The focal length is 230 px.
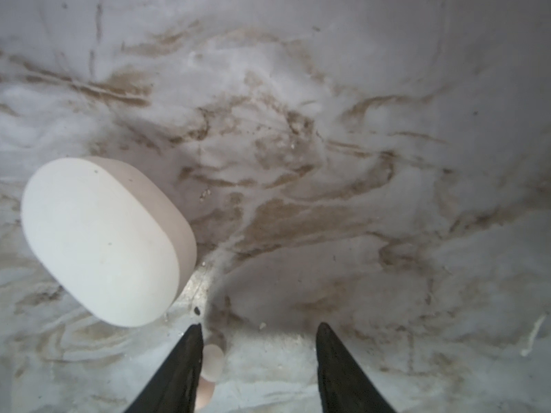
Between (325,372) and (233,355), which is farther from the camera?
(233,355)

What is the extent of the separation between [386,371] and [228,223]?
0.302 feet

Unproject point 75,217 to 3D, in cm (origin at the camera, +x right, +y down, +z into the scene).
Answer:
(-6.5, 0.3, 7.1)

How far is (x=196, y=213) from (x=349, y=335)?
3.24 inches

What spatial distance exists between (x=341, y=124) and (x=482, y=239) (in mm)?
70

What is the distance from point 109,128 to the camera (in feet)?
0.29

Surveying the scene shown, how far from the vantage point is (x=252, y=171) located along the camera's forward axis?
0.09m

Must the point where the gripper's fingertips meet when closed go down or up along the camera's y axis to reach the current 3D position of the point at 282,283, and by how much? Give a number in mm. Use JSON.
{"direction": "up", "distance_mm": 19}

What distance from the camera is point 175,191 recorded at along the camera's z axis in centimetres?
9.3

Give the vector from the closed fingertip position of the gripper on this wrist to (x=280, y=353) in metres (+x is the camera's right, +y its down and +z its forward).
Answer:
(0.010, 0.012, 0.010)

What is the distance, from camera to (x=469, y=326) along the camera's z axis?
102 millimetres

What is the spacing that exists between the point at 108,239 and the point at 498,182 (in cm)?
14.1

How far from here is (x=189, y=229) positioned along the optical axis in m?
0.09

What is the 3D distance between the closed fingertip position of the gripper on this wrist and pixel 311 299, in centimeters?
2.7

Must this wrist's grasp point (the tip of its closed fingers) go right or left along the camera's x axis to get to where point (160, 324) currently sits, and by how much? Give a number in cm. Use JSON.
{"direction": "left", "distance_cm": 4.5}

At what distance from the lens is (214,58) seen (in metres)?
0.09

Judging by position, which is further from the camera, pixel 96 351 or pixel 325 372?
pixel 96 351

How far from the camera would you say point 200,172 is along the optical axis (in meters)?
0.09

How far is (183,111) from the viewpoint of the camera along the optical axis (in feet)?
0.29

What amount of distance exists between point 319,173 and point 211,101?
50 millimetres

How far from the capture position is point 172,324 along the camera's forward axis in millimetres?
103

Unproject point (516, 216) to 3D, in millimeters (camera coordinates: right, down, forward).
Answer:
(92, 4, 95)

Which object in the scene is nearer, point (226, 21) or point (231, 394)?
point (226, 21)

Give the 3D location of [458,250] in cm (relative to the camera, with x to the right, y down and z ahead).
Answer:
(7.2, 1.6, 9.7)

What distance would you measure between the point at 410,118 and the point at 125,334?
0.15 meters
